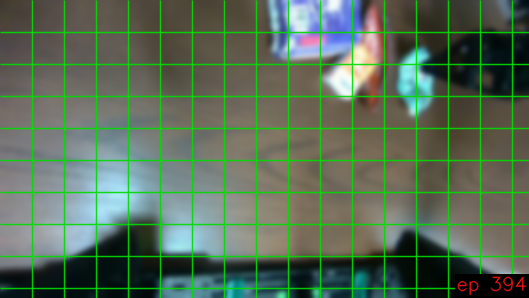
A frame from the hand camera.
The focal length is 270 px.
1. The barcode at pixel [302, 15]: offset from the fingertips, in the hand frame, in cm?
4.6 centimeters to the right, 7.6 centimeters up and 30.8 centimeters forward
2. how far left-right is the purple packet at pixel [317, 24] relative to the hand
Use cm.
6.6 centimeters to the right
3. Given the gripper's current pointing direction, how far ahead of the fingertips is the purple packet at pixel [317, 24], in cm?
31.3 centimeters
